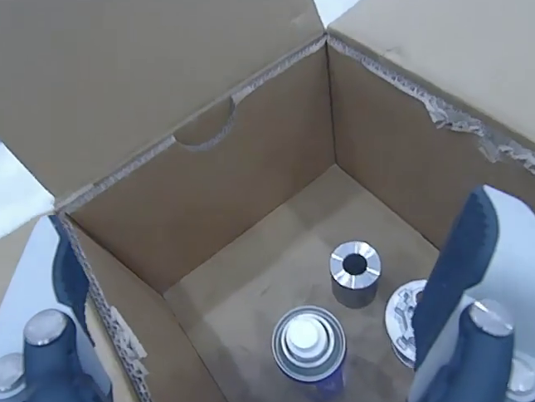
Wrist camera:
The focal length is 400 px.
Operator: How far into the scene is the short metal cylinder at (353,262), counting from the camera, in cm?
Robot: 30.8 cm.
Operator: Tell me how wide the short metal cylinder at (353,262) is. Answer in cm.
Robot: 3.6 cm.
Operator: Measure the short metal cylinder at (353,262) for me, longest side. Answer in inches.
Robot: 2.1 in.
